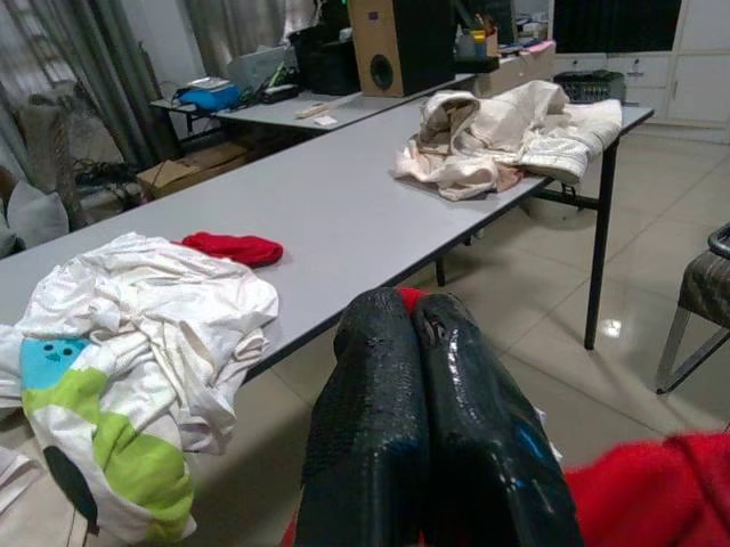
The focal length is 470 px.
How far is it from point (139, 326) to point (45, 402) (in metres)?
0.12

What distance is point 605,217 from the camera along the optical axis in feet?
3.94

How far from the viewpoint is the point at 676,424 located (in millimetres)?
1174

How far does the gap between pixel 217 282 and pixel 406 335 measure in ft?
1.98

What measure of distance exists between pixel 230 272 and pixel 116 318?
0.551 ft

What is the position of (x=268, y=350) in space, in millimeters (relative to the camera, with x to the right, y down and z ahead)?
(-117, 90, 549)

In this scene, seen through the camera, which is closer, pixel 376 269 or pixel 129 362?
pixel 129 362

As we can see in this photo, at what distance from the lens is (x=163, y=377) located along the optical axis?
48.6 cm

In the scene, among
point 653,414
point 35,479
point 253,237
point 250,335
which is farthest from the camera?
point 653,414

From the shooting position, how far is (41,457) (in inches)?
16.76

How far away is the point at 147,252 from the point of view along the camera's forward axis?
26.85 inches

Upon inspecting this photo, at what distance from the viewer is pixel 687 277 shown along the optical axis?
106.9cm

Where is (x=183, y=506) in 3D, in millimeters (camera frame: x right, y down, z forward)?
(-189, 239, 472)

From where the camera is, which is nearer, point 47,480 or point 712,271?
point 47,480

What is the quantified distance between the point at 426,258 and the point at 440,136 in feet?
1.31

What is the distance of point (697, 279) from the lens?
1.05 m

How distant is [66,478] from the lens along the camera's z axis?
411 millimetres

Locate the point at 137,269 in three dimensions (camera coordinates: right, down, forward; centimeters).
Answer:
(-32.5, -0.7, 65.0)

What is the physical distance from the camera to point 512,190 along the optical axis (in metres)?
0.82

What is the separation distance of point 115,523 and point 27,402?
0.15 metres

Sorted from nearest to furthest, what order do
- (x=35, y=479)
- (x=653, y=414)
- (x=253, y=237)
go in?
(x=35, y=479) < (x=253, y=237) < (x=653, y=414)

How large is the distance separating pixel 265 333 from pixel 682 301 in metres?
1.03

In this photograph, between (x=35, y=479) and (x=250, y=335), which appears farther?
(x=250, y=335)
